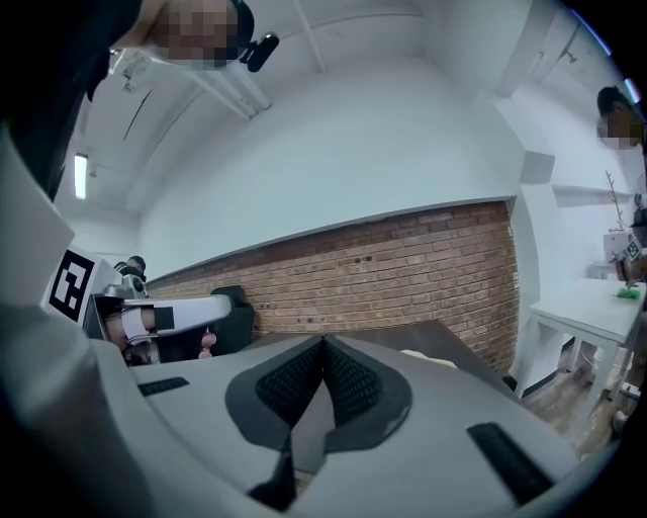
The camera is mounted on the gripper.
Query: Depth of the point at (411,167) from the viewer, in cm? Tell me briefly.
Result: The camera is 70.9 cm from the point at (411,167).
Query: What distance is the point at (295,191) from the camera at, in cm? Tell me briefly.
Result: It's 90.7 cm away.
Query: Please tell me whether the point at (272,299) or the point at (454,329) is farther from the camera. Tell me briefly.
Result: That would be the point at (272,299).
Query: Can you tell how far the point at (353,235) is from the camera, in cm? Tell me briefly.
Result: Estimated at 92.7 cm.
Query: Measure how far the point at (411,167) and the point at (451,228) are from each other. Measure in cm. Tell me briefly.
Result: Somewhere around 42.6 cm.
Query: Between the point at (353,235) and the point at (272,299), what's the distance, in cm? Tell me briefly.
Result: ~73.7 cm
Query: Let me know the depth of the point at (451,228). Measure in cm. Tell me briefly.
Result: About 75.5 cm from the camera.
